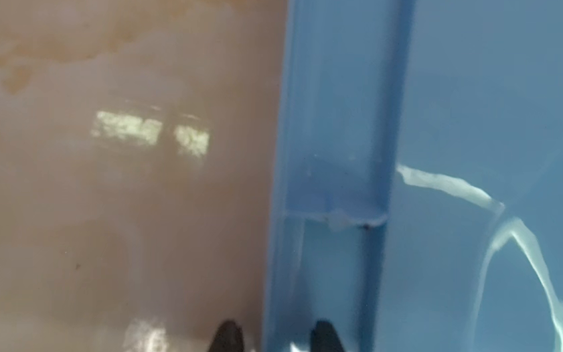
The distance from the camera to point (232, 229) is 10cm.
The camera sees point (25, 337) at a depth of 11cm.
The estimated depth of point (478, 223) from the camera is 10cm.
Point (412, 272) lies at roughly 10cm from the camera.
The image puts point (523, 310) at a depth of 11cm.
